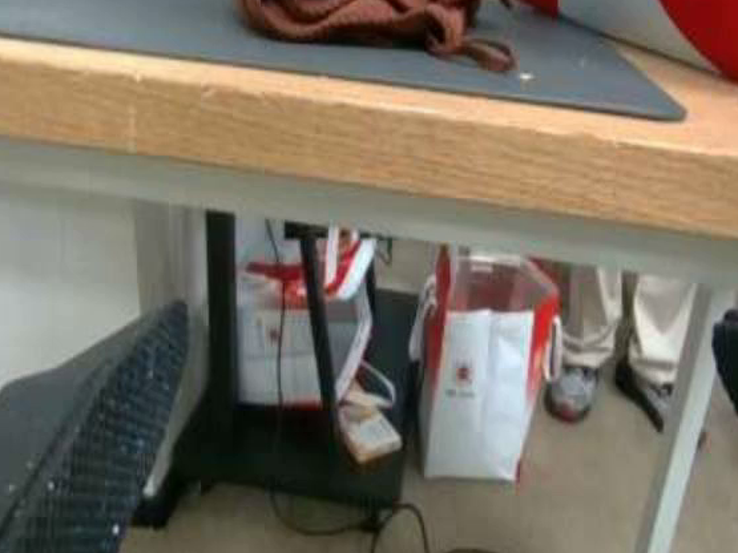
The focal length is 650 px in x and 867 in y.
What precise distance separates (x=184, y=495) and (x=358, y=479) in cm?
35.0

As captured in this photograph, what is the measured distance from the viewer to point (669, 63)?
15.74 inches

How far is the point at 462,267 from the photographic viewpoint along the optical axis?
4.275 feet

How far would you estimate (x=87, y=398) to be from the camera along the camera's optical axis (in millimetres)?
84

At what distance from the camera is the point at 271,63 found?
11.25 inches

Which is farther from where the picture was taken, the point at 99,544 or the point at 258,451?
the point at 258,451

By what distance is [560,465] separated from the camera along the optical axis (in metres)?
1.434

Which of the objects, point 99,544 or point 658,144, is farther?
point 658,144

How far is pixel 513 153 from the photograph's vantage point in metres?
0.247

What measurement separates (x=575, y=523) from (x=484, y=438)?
0.224 m

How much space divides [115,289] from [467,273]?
0.662 metres

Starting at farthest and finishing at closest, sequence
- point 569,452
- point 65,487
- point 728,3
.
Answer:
point 569,452
point 728,3
point 65,487

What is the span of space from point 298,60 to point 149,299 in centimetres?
88.6

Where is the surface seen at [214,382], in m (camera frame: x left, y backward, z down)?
(0.301, -1.292, 0.158)

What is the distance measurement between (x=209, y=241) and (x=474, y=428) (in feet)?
2.003

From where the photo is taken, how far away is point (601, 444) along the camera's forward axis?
150.4cm

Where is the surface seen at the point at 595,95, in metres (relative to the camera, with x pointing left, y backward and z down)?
(-0.101, -0.284, -0.060)

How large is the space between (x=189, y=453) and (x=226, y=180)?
3.486 feet

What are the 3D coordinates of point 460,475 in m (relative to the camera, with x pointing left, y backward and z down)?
(-0.202, -1.392, 0.324)

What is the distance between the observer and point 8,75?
26.0cm

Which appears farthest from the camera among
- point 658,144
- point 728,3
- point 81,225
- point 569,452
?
point 569,452

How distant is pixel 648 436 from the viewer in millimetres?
1542

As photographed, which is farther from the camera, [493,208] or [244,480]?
[244,480]
